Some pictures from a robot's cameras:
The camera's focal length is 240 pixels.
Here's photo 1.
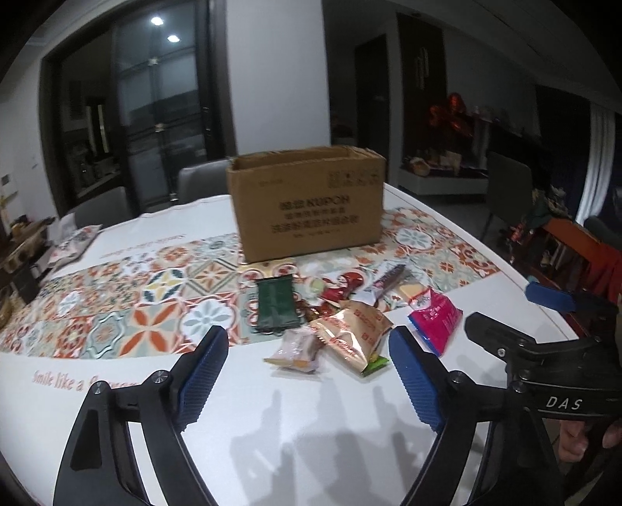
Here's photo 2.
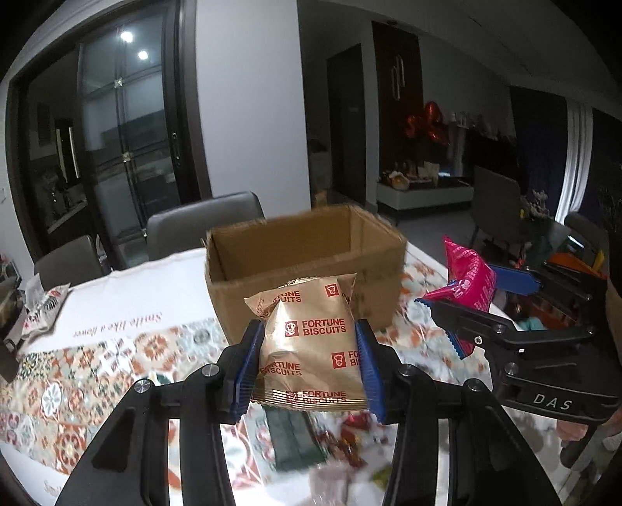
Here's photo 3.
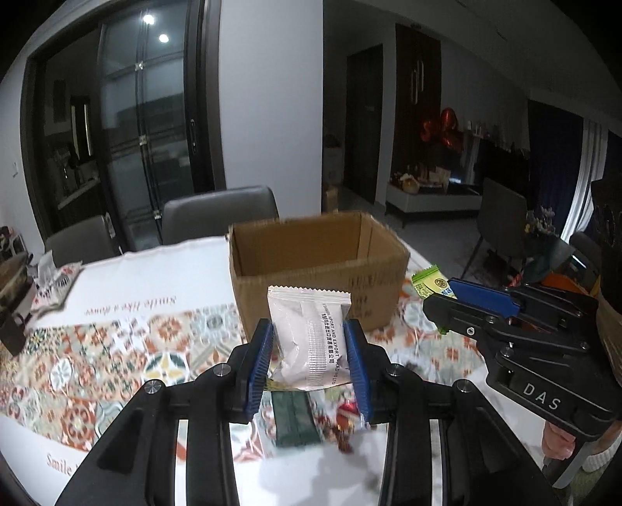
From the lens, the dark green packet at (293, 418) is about 250 mm away.
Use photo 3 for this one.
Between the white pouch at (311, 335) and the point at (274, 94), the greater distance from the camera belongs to the point at (274, 94).
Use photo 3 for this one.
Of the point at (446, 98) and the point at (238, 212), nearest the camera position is the point at (238, 212).
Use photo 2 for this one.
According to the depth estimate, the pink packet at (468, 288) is 124 mm from the camera.
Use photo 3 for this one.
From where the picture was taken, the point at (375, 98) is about 2248 mm away.
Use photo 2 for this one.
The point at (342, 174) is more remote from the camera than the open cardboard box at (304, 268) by 3004 mm.
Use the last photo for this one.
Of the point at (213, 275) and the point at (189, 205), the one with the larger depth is the point at (189, 205).
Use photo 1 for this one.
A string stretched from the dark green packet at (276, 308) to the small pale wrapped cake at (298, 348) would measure 80 mm.
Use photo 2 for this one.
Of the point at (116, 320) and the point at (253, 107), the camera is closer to the point at (116, 320).
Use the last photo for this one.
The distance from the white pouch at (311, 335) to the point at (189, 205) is 688 mm.
